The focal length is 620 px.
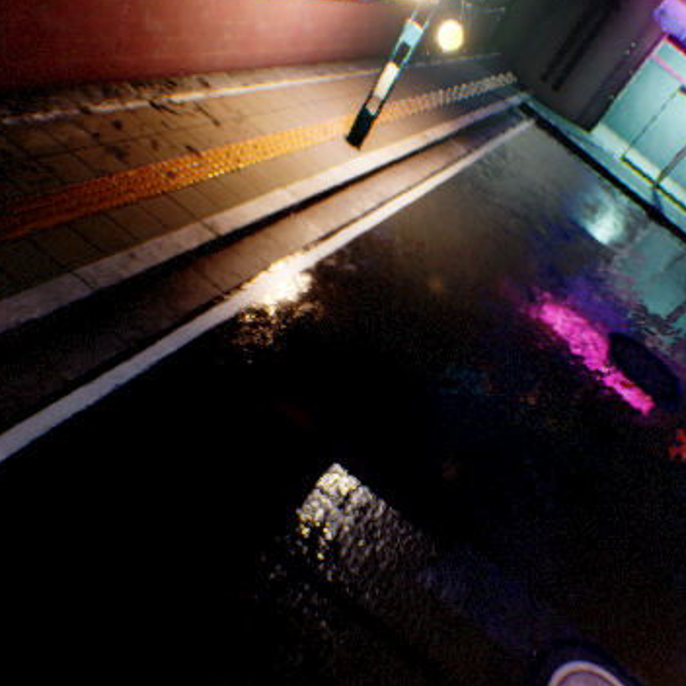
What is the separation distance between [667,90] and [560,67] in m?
4.47

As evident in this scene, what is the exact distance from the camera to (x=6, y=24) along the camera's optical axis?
5256 mm

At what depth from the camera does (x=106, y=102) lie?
20.9 feet

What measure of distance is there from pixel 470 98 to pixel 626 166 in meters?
6.44

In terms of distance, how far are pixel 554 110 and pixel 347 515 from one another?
15.8 metres

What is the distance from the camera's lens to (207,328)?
520 cm

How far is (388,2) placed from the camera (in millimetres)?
10216

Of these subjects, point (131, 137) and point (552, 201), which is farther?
point (552, 201)

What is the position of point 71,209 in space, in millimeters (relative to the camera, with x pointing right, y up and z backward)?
(-1978, 993, -5115)

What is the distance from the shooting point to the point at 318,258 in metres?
6.64

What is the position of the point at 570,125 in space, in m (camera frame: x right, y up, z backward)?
(6.33, 6.01, -16.65)

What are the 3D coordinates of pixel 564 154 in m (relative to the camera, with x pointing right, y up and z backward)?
(5.55, 4.68, -14.97)

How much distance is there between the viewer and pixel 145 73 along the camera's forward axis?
686cm

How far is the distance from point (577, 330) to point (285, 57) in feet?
18.1

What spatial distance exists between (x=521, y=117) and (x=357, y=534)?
13617 millimetres

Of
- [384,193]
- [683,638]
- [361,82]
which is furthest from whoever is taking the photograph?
[361,82]

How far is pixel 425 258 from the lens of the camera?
776 cm

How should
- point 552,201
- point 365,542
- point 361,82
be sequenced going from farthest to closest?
point 552,201
point 361,82
point 365,542

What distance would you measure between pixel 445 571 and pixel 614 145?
1741 centimetres

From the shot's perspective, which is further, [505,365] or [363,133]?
[363,133]

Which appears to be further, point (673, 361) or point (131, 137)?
point (673, 361)

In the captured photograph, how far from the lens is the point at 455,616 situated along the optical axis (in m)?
4.27

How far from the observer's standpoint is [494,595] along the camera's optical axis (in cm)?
454
